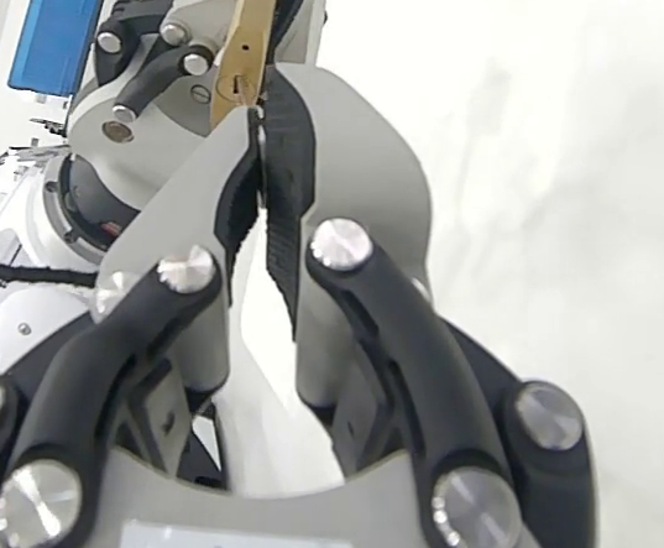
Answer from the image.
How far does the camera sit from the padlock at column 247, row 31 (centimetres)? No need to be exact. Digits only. 15
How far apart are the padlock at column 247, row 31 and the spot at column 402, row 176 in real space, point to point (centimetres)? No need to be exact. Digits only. 7
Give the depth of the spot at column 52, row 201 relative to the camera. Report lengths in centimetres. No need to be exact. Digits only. 25
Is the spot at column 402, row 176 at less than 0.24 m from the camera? yes
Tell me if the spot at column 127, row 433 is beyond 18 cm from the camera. no
